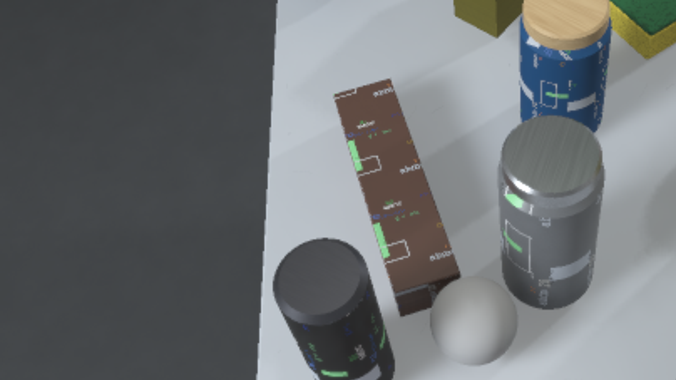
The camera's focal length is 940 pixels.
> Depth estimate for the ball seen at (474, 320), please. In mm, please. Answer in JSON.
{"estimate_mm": 573}
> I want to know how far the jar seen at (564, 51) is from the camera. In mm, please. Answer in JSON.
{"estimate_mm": 604}
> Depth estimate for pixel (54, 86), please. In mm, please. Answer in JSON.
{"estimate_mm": 2035}
